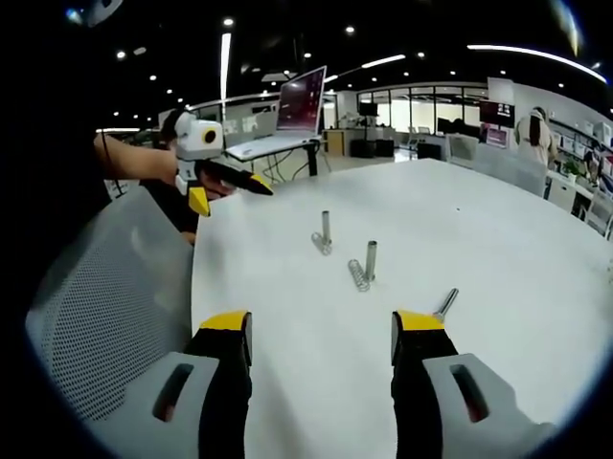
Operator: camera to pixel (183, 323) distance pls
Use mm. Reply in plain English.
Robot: The camera is 213mm from pixel (183, 323).
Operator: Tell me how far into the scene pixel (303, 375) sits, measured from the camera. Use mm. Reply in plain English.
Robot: Its depth is about 152mm.
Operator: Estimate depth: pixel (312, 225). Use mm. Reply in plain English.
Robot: The camera is 415mm from pixel (312, 225).
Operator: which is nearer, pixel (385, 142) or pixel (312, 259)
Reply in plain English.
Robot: Pixel (312, 259), by the look of it.
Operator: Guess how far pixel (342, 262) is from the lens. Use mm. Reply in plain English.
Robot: Its depth is about 302mm.
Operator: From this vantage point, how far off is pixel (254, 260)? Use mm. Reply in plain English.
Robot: 321mm.
